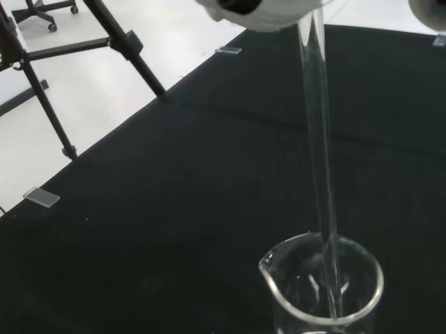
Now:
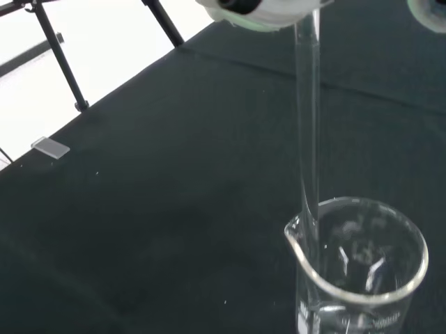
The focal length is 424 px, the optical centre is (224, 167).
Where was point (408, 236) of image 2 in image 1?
[365, 264]
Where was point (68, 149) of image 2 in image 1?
[59, 197]
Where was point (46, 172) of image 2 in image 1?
[38, 221]
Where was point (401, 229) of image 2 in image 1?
[359, 258]
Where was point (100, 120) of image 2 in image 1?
[88, 169]
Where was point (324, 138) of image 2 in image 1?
[297, 176]
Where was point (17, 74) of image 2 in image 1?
[3, 122]
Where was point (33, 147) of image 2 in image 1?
[25, 197]
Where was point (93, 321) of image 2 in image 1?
out of view
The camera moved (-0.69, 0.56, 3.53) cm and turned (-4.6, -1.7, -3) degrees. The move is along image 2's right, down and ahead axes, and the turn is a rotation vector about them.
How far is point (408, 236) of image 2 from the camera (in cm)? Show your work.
Match in image 1: (365, 264)
Lens distortion: small
With the camera's turn undone = (365, 264) rotated by (4.6, 1.7, 3) degrees = (372, 237)
Disparity in x = 372 - 408 = -36 px
Pixels from centre = 372 - 224 = 148 px
Depth = (focal length · move right - pixels from centre · move ahead) / disparity = (424 · (-0.69) - 148 · 3.53) / (-36) = (-292.56 - 522.44) / (-36) = -815 / (-36) = 22.6 cm
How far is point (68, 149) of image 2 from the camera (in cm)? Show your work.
Match in image 1: (59, 197)
Lens distortion: small
With the camera's turn undone = (59, 197) rotated by (4.6, 1.7, 3) degrees = (73, 155)
Disparity in y = 155 - 149 = 6 px, too small to triangulate
Depth ≈ 46.7 cm
